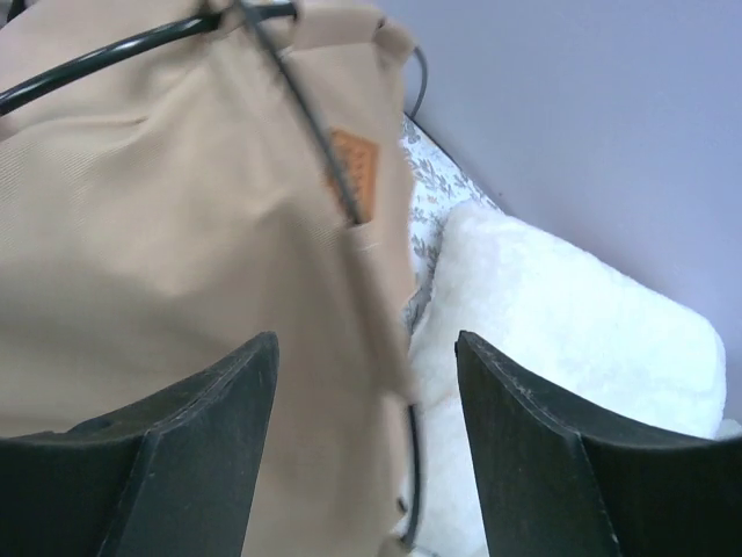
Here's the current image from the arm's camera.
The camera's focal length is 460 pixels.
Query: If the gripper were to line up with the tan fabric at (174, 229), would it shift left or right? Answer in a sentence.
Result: Relative to the end effector, the tan fabric at (174, 229) falls on the left.
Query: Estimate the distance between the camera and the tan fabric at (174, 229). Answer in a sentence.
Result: The camera depth at the tan fabric at (174, 229) is 0.175 metres.
